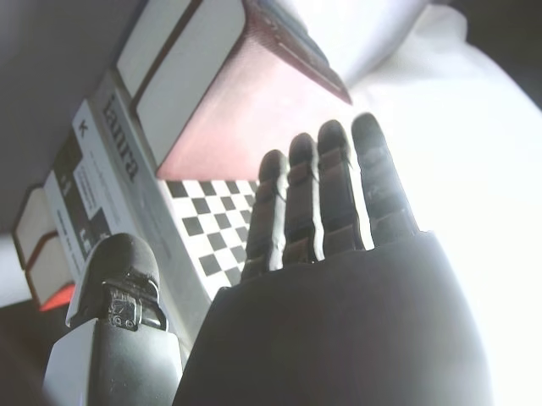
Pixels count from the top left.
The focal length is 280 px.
<question>For this photo, is point (232, 172) or point (23, 241) closer to the camera?</question>
<answer>Point (232, 172).</answer>
<question>Can you see whether point (506, 189) or point (12, 171) is farther from the camera?</question>
<answer>Point (506, 189).</answer>
<question>Is point (303, 97) nearer the camera than point (526, 41), or is it the reverse?</question>
<answer>Point (303, 97).</answer>
